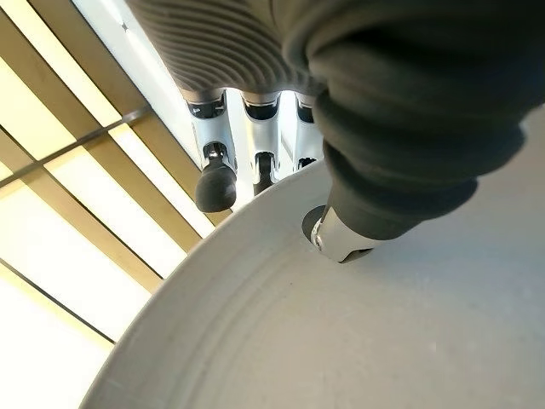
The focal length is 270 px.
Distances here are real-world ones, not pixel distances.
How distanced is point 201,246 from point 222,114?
8.3 cm

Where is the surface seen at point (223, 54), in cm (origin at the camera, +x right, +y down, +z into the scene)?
(-1.7, -5.2, 8.4)

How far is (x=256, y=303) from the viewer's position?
0.103m

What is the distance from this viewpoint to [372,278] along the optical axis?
111 millimetres

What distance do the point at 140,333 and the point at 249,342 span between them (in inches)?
1.49

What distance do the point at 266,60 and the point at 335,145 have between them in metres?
0.043

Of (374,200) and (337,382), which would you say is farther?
(337,382)

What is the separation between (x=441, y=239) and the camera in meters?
0.111

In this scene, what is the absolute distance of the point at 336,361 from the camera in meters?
0.105

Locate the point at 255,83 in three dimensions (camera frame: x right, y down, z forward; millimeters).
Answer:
(-9, -50, 97)

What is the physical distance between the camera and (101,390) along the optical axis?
6.9 cm

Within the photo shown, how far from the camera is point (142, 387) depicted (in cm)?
7.7

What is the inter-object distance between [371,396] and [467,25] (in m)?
0.112

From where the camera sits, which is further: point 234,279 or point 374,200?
point 234,279

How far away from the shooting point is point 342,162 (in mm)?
65

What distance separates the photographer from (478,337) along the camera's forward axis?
0.105 meters

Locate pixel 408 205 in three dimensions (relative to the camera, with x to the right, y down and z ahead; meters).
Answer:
(0.031, -0.003, 0.063)

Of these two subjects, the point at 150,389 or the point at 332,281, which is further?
the point at 332,281

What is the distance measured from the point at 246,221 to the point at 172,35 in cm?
6.1

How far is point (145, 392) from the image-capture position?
77 millimetres

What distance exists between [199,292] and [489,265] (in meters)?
0.114
